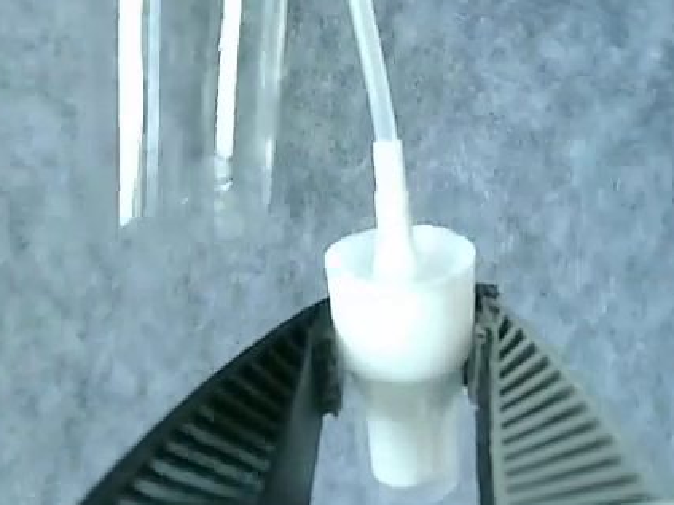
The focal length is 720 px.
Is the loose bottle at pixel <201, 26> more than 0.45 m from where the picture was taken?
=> no
